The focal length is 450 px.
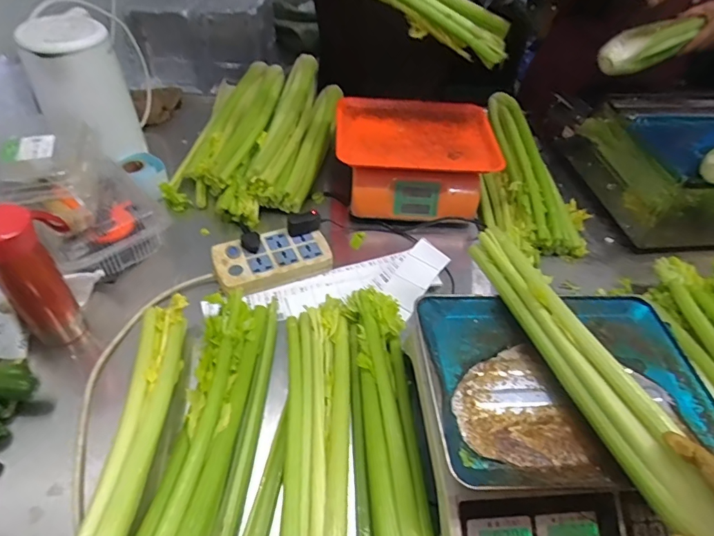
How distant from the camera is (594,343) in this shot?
0.491 m

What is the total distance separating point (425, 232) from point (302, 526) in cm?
54.1

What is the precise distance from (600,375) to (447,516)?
0.213 metres

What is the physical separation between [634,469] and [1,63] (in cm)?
99.2

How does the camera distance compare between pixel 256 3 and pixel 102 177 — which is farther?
pixel 256 3

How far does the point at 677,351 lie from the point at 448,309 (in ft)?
0.908

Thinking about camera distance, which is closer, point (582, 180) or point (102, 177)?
point (102, 177)

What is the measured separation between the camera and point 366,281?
73.6cm

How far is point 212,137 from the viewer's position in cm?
88.2

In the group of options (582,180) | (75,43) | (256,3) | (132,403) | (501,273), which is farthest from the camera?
(256,3)

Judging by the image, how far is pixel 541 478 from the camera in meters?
0.441

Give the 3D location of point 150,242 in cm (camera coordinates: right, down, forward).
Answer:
(-32.5, -4.1, 71.6)

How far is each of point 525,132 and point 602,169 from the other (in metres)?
0.166

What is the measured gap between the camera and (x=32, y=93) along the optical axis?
2.417 ft

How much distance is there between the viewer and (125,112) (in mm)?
823

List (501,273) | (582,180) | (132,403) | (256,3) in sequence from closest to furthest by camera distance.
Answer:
1. (132,403)
2. (501,273)
3. (582,180)
4. (256,3)

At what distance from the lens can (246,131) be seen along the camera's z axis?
882mm

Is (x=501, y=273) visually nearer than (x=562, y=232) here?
Yes

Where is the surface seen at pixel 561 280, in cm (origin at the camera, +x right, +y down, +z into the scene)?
(34.6, 2.2, 77.1)

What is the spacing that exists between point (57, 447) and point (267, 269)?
1.120 feet

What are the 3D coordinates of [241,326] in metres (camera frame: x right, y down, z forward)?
(-0.156, 0.079, 0.612)

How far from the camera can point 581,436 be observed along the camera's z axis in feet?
1.563

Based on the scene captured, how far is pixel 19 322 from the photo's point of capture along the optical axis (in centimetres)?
56.6
